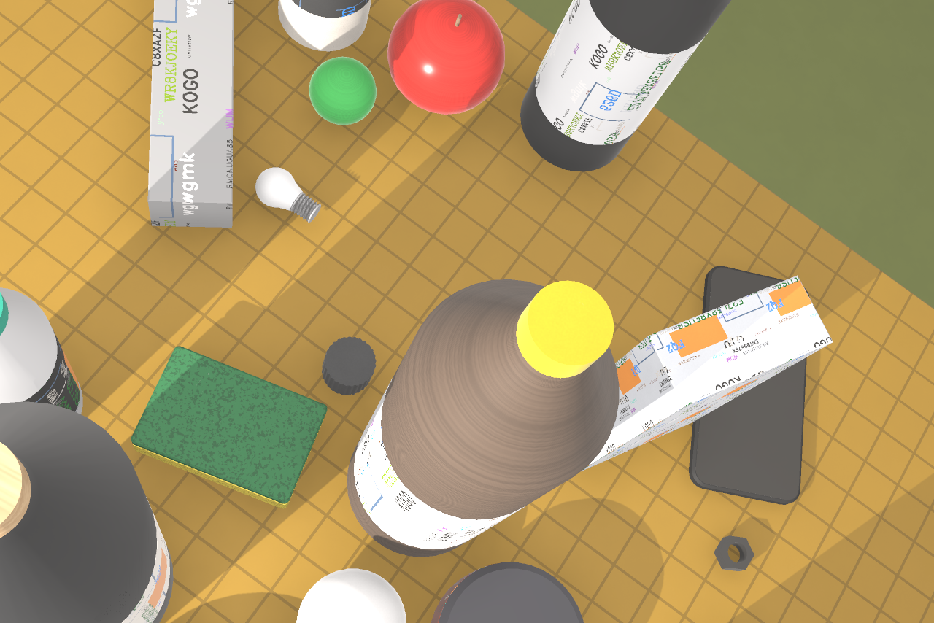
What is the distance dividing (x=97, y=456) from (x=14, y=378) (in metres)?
0.14

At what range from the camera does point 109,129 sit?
692 millimetres

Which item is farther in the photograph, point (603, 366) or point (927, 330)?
point (927, 330)

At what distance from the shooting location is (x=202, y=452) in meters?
0.62

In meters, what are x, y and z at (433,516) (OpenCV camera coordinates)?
(-0.016, 0.096, 0.517)

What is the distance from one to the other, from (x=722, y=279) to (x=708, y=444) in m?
0.11

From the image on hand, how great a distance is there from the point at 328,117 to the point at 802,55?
121.3 centimetres

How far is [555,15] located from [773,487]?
110.0cm

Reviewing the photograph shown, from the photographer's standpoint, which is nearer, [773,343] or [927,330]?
[773,343]

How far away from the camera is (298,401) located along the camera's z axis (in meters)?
0.64

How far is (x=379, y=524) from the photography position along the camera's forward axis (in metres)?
0.60

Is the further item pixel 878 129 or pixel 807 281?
pixel 878 129

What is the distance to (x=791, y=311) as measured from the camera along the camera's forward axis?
21.33 inches

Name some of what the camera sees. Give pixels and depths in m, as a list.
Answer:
- sponge [229, 427]: 0.623 m
- nut [742, 548]: 0.682 m

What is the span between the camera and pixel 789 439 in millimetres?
710

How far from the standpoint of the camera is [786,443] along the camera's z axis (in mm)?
708

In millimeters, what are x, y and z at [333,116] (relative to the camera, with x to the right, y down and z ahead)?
(-84, -123, 698)

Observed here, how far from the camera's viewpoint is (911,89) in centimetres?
173.9
